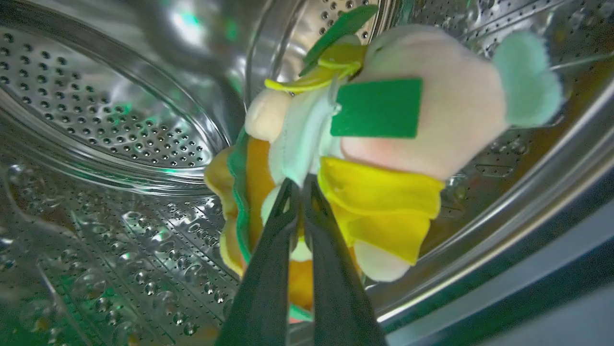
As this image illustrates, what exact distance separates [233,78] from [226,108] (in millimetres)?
47

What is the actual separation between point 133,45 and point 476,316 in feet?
1.30

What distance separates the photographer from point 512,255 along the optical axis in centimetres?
12.3

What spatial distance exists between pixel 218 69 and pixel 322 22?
0.494 ft

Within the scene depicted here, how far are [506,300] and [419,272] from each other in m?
0.05

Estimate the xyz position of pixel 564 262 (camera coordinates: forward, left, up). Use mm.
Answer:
(104, -124, -45)

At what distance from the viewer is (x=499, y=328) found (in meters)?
0.12

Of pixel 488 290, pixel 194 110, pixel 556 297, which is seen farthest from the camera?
pixel 194 110

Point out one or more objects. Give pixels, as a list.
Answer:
- plush toy (378, 158)

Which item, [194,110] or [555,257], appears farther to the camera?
[194,110]

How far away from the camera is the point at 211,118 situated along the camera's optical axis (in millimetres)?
353

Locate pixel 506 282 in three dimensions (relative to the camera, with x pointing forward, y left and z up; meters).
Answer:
(0.122, -0.109, -0.062)

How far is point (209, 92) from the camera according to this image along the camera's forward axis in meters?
0.33

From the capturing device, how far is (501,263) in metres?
0.13

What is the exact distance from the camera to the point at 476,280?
134 mm

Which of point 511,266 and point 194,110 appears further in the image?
point 194,110

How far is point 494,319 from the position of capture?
123 mm

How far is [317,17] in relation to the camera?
0.988ft
